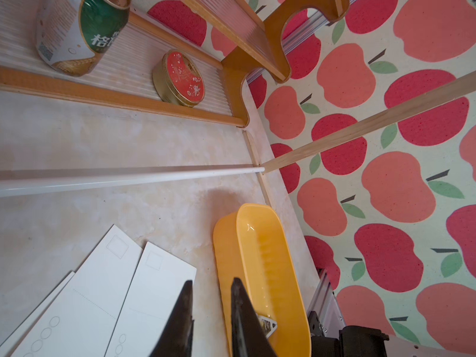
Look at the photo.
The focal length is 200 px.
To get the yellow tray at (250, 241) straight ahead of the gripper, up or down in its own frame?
down
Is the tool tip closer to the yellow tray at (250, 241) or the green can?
green can
